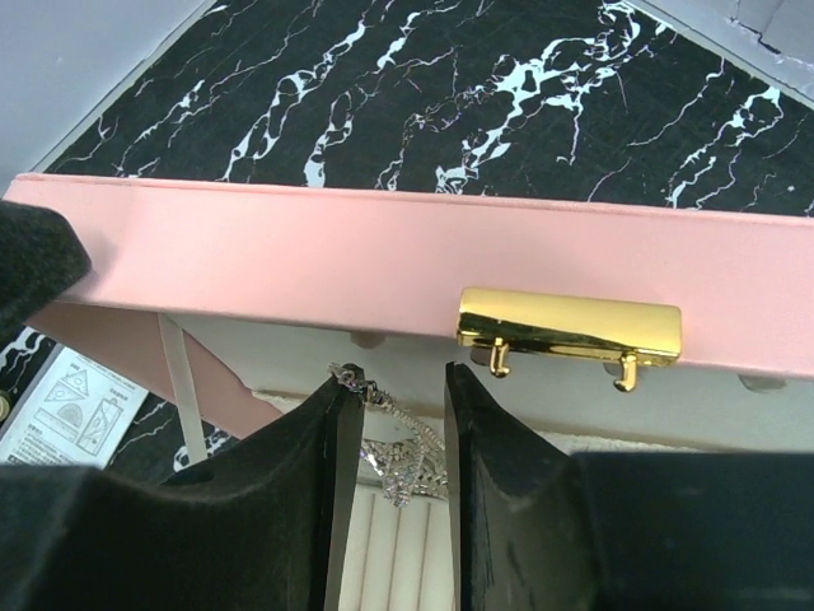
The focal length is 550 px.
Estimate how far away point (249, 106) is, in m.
0.405
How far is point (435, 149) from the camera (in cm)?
37.2
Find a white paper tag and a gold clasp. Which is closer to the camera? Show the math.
White paper tag: pixel (74, 414), depth ≈ 35.4 cm
Gold clasp: pixel (609, 331), depth ≈ 7.7 cm
Depths: 7.7 < 35.4
Closer: gold clasp
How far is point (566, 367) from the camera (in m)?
0.149
